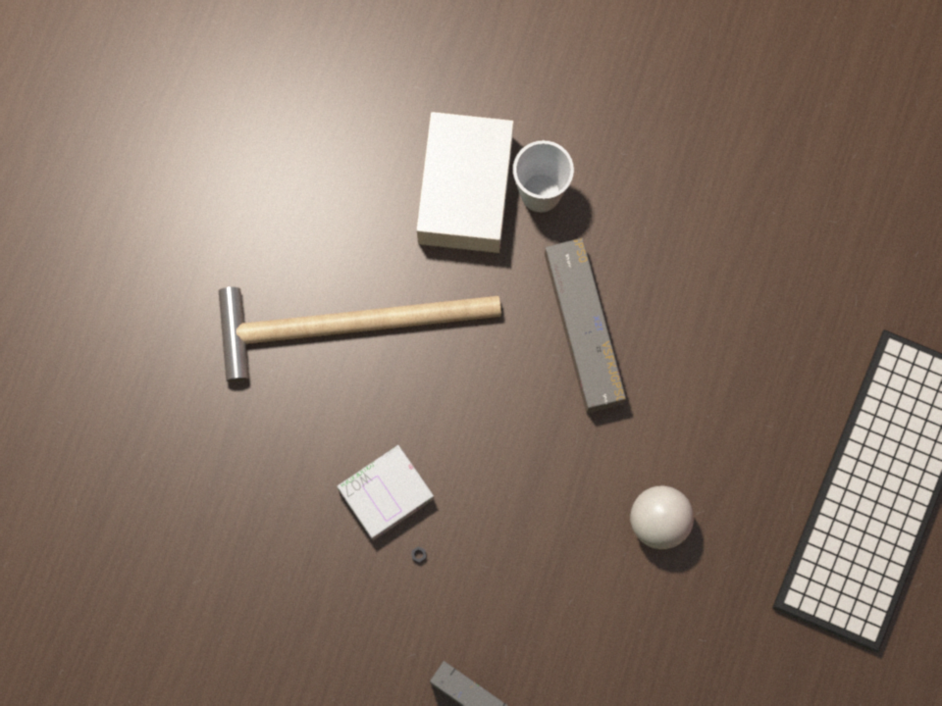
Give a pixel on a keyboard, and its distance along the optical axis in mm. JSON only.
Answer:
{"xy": [872, 499], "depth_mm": 2255}

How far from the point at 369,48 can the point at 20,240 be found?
485 mm

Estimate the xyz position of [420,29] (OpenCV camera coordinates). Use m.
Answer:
(-0.062, -0.399, 2.392)

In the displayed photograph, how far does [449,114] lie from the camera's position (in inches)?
90.81

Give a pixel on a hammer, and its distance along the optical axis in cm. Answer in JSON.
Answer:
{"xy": [332, 324], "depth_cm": 228.8}

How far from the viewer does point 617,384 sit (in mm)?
2261

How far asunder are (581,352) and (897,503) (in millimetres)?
406

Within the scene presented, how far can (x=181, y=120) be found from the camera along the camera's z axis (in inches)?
93.19

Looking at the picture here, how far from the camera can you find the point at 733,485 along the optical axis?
2274 millimetres

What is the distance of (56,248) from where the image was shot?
91.84 inches

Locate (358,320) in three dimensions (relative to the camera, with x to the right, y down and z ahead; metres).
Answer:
(-0.133, -0.039, 2.289)

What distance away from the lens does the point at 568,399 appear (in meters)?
2.295

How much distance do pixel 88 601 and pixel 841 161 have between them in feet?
3.411

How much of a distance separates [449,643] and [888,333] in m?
0.634

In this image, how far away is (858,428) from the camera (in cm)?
227.1

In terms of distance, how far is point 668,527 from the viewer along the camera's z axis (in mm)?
2194
